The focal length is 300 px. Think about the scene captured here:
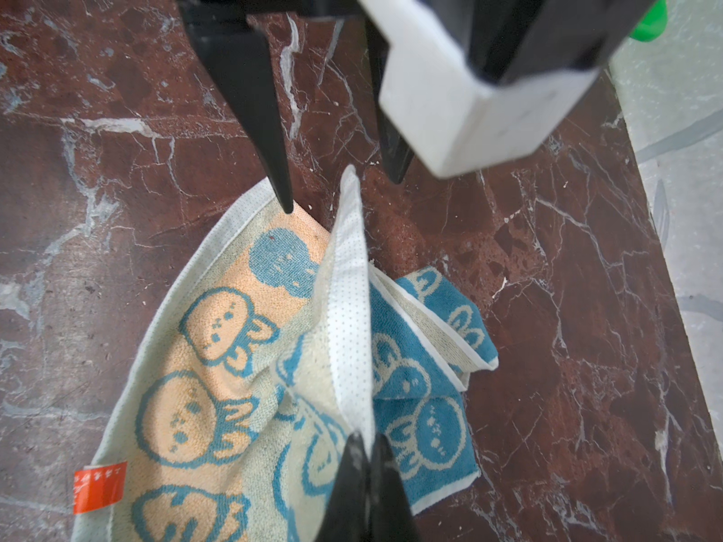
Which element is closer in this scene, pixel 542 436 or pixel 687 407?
pixel 542 436

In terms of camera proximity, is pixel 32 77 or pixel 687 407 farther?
pixel 687 407

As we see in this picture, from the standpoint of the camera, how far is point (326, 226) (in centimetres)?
24.4

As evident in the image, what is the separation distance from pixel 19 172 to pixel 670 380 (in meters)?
0.61

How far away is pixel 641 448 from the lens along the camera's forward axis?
31.1 centimetres

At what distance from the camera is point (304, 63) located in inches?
10.69

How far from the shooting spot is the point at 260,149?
0.12 meters

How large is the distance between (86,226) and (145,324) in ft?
0.22

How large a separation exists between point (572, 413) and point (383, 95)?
339 millimetres

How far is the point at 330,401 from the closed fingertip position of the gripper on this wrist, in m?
0.02

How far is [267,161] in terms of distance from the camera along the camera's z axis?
0.13 metres

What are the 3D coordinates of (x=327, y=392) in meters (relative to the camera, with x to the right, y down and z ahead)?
(-0.011, 0.038, 0.102)

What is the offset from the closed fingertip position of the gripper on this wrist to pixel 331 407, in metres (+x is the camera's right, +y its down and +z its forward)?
(-0.009, -0.010, 0.006)

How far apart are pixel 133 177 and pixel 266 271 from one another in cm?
10.4

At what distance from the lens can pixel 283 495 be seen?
0.18 m

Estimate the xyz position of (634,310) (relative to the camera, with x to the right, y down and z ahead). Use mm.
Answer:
(317, 43, 354)

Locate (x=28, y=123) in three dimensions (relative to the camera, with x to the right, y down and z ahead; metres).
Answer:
(-0.207, -0.086, 0.192)

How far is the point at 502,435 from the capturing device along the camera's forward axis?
10.20 inches

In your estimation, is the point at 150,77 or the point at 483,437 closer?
the point at 150,77

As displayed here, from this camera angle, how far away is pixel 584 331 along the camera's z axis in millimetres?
319

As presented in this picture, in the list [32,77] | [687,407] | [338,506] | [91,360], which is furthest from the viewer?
[687,407]

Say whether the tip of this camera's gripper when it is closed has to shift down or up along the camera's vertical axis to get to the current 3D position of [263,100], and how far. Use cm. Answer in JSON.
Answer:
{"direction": "up", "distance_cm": 10.7}

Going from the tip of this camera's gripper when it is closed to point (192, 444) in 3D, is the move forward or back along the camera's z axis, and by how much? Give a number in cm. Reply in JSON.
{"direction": "forward", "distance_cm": 7.8}

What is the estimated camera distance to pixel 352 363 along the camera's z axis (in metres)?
0.10

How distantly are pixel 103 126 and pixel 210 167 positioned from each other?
0.07 m

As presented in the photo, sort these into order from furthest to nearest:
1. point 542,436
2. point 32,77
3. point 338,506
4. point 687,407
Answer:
point 687,407, point 542,436, point 32,77, point 338,506

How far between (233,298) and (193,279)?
0.086 ft
